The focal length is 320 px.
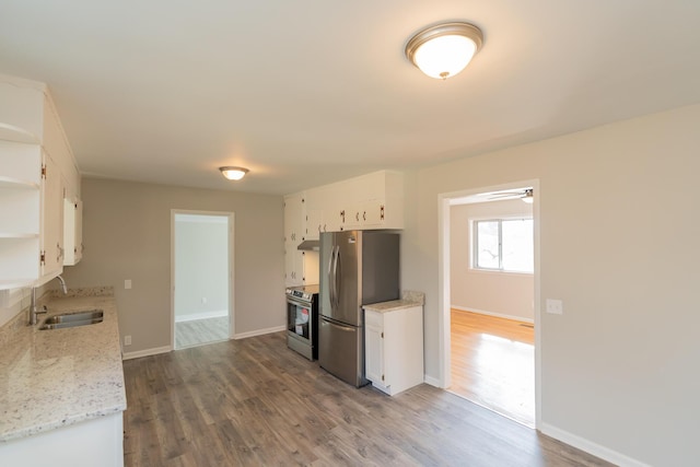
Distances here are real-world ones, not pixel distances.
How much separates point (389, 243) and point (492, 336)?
2.94 meters

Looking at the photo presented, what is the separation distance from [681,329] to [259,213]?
17.4 feet

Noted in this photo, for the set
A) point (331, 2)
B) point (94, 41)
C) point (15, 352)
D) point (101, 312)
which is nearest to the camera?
point (331, 2)

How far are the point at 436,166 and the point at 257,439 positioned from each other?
3159 millimetres

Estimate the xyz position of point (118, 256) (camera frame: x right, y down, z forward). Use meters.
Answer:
(-3.18, 0.32, 4.46)

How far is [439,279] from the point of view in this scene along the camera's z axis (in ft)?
11.8

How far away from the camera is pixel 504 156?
9.96ft

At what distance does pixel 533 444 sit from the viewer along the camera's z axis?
2.57 meters

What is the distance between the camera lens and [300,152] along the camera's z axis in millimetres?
3121

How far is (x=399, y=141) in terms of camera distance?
9.14 feet

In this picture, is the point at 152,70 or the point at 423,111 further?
the point at 423,111

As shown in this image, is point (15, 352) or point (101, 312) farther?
point (101, 312)

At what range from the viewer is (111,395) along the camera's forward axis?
151 cm

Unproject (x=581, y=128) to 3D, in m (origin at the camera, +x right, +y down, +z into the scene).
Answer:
(1.77, -0.80, 2.48)

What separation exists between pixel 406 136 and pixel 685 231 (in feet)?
6.43

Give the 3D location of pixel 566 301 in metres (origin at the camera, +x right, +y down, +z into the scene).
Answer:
(1.75, 0.55, 2.64)

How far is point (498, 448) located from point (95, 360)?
2.91 meters

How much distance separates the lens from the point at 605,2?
1169mm

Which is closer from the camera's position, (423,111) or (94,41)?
(94,41)

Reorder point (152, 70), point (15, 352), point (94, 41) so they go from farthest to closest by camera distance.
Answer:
point (15, 352), point (152, 70), point (94, 41)

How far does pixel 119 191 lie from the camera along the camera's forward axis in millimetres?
4500

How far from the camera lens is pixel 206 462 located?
2395 millimetres

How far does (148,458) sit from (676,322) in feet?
12.5
